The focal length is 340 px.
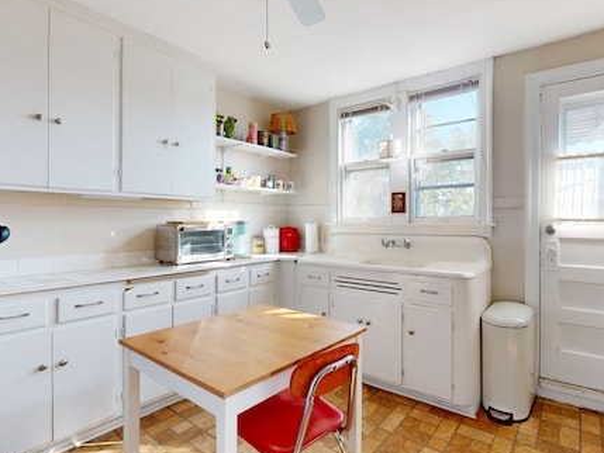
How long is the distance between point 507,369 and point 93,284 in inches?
102

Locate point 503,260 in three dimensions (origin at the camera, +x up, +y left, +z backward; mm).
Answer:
(-269, -1566, -2415)

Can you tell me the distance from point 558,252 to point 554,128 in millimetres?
894

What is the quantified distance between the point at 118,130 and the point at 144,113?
0.21 m

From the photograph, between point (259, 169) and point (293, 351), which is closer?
point (293, 351)

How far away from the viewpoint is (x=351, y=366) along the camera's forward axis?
4.25 feet

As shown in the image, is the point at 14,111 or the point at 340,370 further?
the point at 14,111

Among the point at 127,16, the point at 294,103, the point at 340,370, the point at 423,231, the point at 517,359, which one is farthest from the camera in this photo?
the point at 294,103

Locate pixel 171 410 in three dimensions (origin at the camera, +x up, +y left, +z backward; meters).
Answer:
(-1.26, 0.86, -2.55)

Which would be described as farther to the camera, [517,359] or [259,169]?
[259,169]

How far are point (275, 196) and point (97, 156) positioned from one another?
181cm

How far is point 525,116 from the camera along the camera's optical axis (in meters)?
2.29

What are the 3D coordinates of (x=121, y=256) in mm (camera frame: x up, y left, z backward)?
(-225, 1311, -2850)

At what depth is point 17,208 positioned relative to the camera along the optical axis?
7.98 ft

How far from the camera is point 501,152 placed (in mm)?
2417

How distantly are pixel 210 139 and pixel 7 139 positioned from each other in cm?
121

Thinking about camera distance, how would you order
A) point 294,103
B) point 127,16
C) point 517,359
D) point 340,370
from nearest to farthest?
point 340,370 < point 517,359 < point 127,16 < point 294,103

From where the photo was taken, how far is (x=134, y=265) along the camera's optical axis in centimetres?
289

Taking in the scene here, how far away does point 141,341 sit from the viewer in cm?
151

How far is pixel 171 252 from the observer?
2824mm

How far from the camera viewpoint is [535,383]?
2.24 m

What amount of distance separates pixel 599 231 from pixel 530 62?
1.33 m

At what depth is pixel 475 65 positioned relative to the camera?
2.52 m
